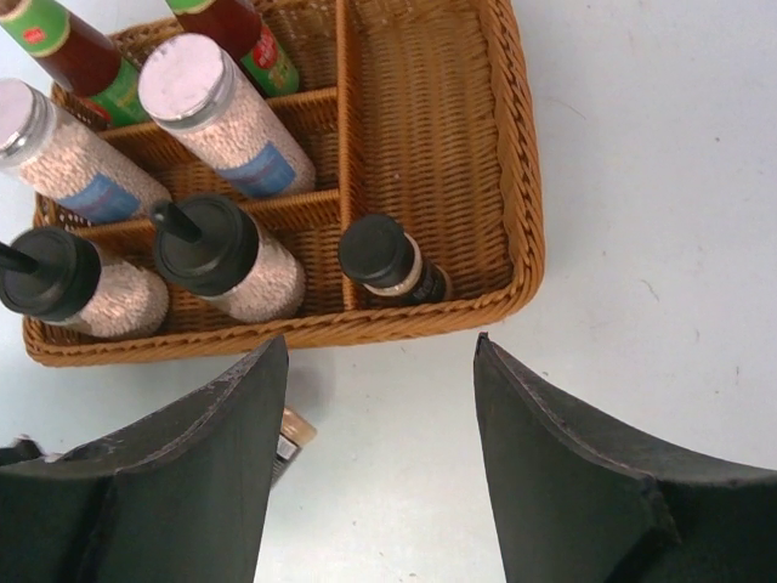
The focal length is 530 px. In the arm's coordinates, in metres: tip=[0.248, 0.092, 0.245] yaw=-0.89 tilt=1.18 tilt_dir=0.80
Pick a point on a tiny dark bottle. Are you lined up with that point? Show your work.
Tiny dark bottle: pixel (385, 264)
Where the gripper would land if lowered straight down: (469, 402)
Gap right in the picture ≈ -0.031 m
Gap up in the picture ≈ 0.067 m
Picture right, in the arm's axes = (cos(yaw), sin(yaw)) = (cos(-0.89), sin(-0.89)) = (0.629, -0.777)
Picture up, in the arm's axes = (-sin(yaw), cos(yaw)) = (0.777, 0.629)
Move = gap right · picture right + gap up · picture up = -0.031 · (0.629, -0.777) + 0.067 · (0.777, 0.629) = (0.033, 0.066) m
New position = tip + move = (0.248, 0.092) + (0.033, 0.066) = (0.281, 0.158) m
Length of the move = √(0.033² + 0.066²) = 0.074 m
Lined up (within 0.02 m)? 0.074 ≥ 0.02, so no
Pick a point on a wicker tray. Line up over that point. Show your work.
Wicker tray: pixel (410, 115)
Where the gripper would land if lowered straight down: (469, 402)
Gap right in the picture ≈ -0.036 m
Gap up in the picture ≈ 0.229 m
Picture right, in the arm's axes = (cos(yaw), sin(yaw)) = (cos(-0.89), sin(-0.89)) = (0.629, -0.777)
Picture up, in the arm's axes = (-sin(yaw), cos(yaw)) = (0.777, 0.629)
Move = gap right · picture right + gap up · picture up = -0.036 · (0.629, -0.777) + 0.229 · (0.777, 0.629) = (0.155, 0.172) m
New position = tip + move = (0.248, 0.092) + (0.155, 0.172) = (0.403, 0.264) m
Length of the move = √(0.155² + 0.172²) = 0.232 m
Lined up already (within 0.02 m)? 0.232 ≥ 0.02, so no
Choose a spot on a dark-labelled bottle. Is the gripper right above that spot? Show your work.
Dark-labelled bottle: pixel (74, 51)
Where the gripper would land if lowered straight down: (469, 402)
Gap right in the picture ≈ -0.260 m
Gap up in the picture ≈ 0.244 m
Picture right, in the arm's axes = (cos(yaw), sin(yaw)) = (cos(-0.89), sin(-0.89)) = (0.629, -0.777)
Picture up, in the arm's axes = (-sin(yaw), cos(yaw)) = (0.777, 0.629)
Move = gap right · picture right + gap up · picture up = -0.260 · (0.629, -0.777) + 0.244 · (0.777, 0.629) = (0.026, 0.355) m
New position = tip + move = (0.248, 0.092) + (0.026, 0.355) = (0.274, 0.447) m
Length of the move = √(0.026² + 0.355²) = 0.356 m
Lined up (within 0.02 m)? 0.356 ≥ 0.02, so no
